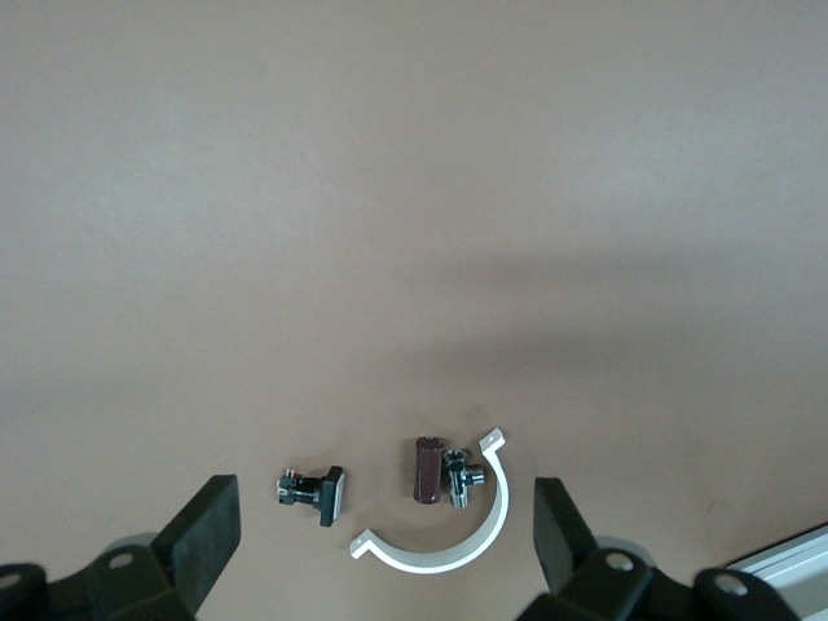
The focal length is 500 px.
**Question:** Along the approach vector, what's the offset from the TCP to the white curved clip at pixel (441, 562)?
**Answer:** ~34.7 cm

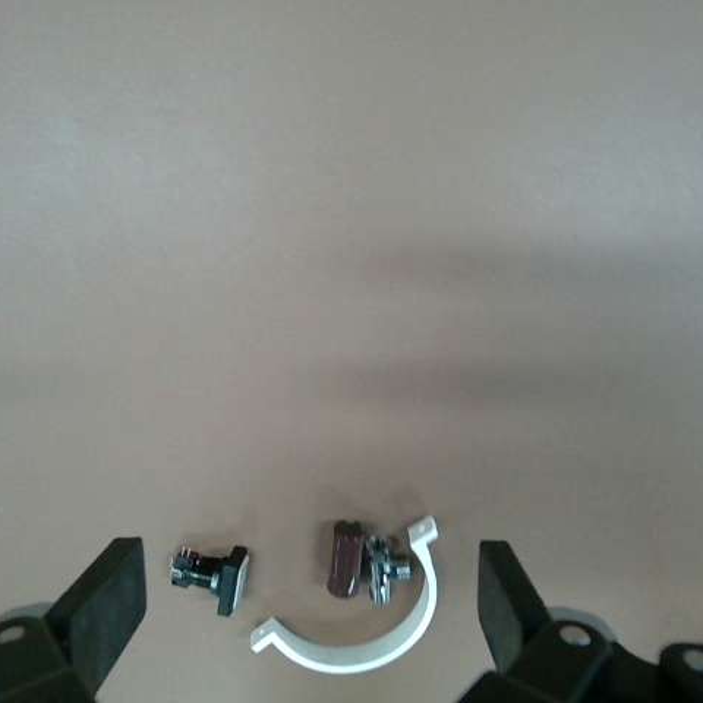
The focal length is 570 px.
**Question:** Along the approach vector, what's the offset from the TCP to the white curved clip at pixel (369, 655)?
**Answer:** ~34.0 cm

